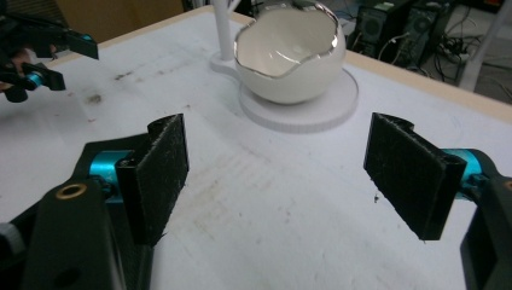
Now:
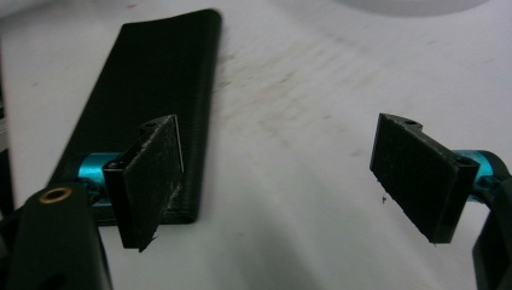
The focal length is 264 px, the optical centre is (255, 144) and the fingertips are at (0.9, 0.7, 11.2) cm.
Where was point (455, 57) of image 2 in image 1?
[323, 165]
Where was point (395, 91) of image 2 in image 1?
[285, 191]
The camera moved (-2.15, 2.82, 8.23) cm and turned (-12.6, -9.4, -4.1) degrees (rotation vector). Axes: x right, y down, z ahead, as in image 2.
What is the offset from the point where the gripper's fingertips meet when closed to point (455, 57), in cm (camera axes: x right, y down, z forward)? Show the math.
In image 1: (323, 165)
Lens distortion: small
Without the rotation = (323, 165) rotated by (12.6, 9.4, 4.1) degrees = (373, 113)
Disparity in x = 373 − 455 = -82 px
Pixels from centre = 373 − 255 = 118 px
Depth = (focal length × move right − pixels from centre × move ahead) ÷ disparity = (264 × (-2.15) − 118 × 8.23) ÷ (-82) = (-567.6 − 971.14) ÷ (-82) = -1538.74 ÷ (-82) = 18.8 cm
Right of the camera ≈ 14.5 cm
Down from the camera ≈ -6.3 cm
From the fingertips = (right, down, depth) − fingertips = (14.5, -6.3, 18.8) − (0.9, 0.7, 11.2) = (13.6, -7.0, 7.6) cm
Between the fingers? no
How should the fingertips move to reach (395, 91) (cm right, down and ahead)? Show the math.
In image 1: (285, 191)
Lens distortion: small
Without the rotation = (285, 191) rotated by (12.6, 9.4, 4.1) degrees = (328, 137)
Disparity in x = 328 − 395 = -67 px
Pixels from centre = 328 − 255 = 73 px
Depth = (focal length × move right − pixels from centre × move ahead) ÷ disparity = (264 × (-2.15) − 73 × 8.23) ÷ (-67) = (-567.6 − 600.79) ÷ (-67) = -1168.39 ÷ (-67) = 17.4 cm
Right of the camera = (x − centre x) × depth ÷ focal length = (395 − 255) × 17.4 ÷ 264 = 9.2 cm
Down from the camera = (y − centre y) × depth ÷ focal length = (91 − 144) × 17.4 ÷ 264 = -3.5 cm
From the fingertips = (right, down, depth) − fingertips = (9.2, -3.5, 17.4) − (0.9, 0.7, 11.2) = (8.3, -4.2, 6.2) cm
Between the fingers? no
